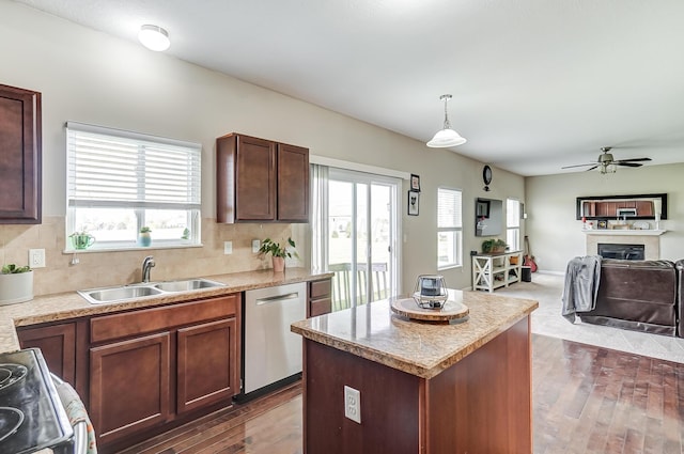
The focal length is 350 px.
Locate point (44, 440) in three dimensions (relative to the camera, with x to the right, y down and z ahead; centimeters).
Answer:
(-59, 43, 71)

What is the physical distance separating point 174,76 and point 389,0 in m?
1.79

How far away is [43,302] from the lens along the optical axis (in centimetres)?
199

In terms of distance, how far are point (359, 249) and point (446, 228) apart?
242 cm

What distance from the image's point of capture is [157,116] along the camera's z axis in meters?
2.75

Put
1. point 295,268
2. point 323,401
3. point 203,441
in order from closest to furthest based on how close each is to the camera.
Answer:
point 323,401, point 203,441, point 295,268

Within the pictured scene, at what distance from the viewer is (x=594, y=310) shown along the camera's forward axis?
461 centimetres

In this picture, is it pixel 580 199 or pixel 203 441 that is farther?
pixel 580 199

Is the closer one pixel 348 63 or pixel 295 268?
pixel 348 63

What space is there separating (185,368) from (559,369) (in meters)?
3.20

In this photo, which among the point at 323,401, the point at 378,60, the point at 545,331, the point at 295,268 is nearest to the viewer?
the point at 323,401

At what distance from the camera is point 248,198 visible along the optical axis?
295 centimetres

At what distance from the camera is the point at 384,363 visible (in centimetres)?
122

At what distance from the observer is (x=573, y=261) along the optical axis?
4.67m

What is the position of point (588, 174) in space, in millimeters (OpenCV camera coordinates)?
(6148, -1307, 8836)

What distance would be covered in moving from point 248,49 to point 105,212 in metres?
1.61

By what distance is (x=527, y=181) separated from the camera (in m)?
9.84

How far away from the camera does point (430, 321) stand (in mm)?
1573

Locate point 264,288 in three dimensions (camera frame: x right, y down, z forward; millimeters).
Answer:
(-594, 475, 2715)

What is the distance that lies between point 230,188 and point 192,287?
0.85m

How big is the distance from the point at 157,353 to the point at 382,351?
1618mm

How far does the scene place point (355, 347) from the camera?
130 cm

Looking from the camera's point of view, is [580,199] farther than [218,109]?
Yes
